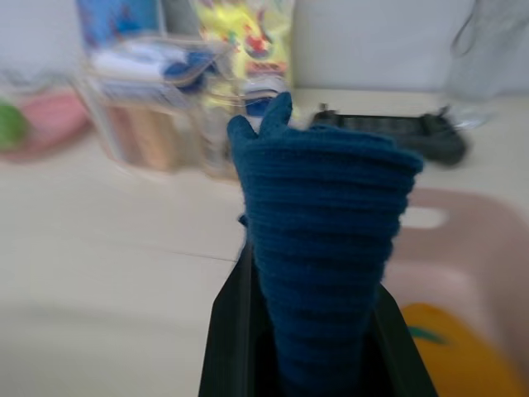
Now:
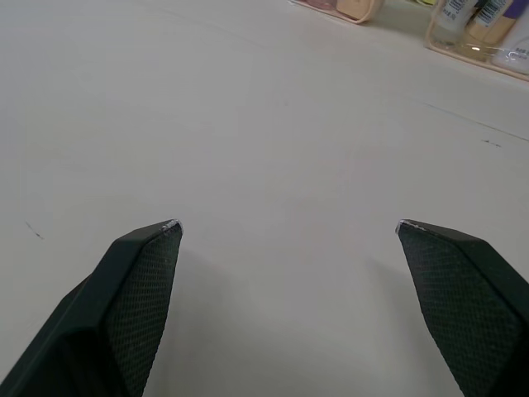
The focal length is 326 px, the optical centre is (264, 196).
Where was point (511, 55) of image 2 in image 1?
hidden
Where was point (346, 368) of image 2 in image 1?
out of view
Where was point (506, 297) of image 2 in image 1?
on the gripper
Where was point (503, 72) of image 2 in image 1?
hidden
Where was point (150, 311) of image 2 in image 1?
on the gripper
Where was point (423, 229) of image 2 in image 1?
on the gripper
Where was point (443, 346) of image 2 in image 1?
on the gripper
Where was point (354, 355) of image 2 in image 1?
out of view
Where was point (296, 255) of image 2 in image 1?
out of view
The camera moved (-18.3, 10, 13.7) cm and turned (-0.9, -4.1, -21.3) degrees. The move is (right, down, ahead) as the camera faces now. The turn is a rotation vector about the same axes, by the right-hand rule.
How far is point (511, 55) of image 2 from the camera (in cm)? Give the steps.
In image 1: hidden, so can't triangulate
Depth by eye ≈ 29.4 cm
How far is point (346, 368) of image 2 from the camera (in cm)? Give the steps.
In image 1: out of view, so can't triangulate
Depth by eye ≈ 9.3 cm
